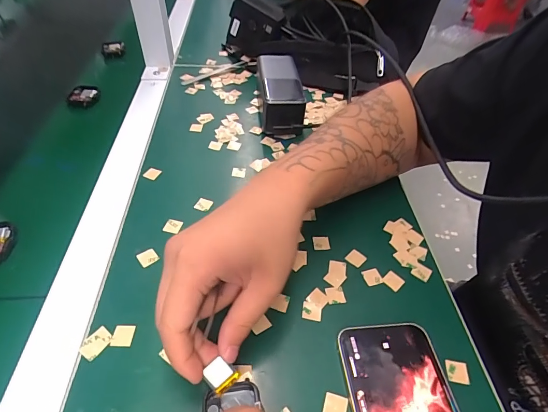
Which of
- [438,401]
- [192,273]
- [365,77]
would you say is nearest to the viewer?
[192,273]

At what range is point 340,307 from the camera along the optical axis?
0.29m

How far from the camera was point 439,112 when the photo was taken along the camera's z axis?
1.081ft

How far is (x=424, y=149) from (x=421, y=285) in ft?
0.52

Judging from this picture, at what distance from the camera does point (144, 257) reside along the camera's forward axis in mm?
310

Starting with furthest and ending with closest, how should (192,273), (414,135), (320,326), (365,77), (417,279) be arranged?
1. (365,77)
2. (414,135)
3. (417,279)
4. (320,326)
5. (192,273)

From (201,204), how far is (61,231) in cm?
73.8

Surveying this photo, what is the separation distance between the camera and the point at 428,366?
25.1cm

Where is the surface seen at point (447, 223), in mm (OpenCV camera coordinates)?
(725, 75, 1446)

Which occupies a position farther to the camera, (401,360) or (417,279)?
(417,279)

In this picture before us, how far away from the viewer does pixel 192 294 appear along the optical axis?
19.9 cm

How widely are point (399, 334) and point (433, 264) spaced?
87 mm

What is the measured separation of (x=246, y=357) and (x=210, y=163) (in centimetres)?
23.7

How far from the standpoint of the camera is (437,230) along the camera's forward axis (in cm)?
142.8

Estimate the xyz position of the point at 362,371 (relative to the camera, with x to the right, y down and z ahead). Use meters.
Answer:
(0.063, 0.118, 0.246)

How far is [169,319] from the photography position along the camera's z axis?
0.20m

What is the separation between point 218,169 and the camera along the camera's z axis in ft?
1.35

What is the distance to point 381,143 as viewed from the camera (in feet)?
1.08

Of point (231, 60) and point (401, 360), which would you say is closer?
point (401, 360)

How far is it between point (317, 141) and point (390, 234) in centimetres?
12.4

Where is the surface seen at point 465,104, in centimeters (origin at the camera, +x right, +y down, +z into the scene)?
(16.6, -8.8, 30.0)

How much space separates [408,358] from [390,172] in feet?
0.58

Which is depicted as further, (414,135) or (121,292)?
(414,135)
